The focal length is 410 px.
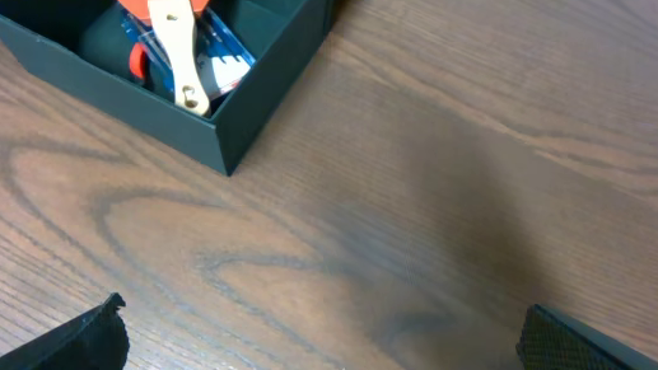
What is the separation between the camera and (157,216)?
0.32 meters

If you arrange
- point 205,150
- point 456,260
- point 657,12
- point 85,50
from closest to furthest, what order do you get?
1. point 205,150
2. point 456,260
3. point 85,50
4. point 657,12

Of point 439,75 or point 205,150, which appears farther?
point 439,75

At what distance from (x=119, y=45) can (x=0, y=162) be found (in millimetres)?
140

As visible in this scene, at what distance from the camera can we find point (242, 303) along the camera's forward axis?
297 mm

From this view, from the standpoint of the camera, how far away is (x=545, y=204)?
362mm

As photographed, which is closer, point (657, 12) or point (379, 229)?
point (379, 229)

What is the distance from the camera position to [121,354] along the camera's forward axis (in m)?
0.09

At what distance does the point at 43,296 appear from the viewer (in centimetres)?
28.2

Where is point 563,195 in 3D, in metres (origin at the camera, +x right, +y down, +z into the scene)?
(0.207, 0.009, 0.367)

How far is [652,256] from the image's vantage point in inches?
13.89

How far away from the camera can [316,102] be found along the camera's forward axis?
0.38 meters

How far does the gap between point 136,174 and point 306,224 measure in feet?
0.46

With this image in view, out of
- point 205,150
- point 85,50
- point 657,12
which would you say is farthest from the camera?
point 657,12

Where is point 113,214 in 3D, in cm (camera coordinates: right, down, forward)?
(-16.5, 2.2, 31.2)

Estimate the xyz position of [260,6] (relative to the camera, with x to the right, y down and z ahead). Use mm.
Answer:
(-69, -178, 411)

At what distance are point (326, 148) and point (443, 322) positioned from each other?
0.551ft

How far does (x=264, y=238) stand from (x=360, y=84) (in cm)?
17.4

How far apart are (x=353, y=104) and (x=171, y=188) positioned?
175 mm

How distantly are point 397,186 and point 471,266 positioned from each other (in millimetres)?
87

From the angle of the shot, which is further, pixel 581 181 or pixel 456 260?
pixel 581 181

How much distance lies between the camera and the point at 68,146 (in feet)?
1.08

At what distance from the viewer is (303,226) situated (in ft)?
1.07
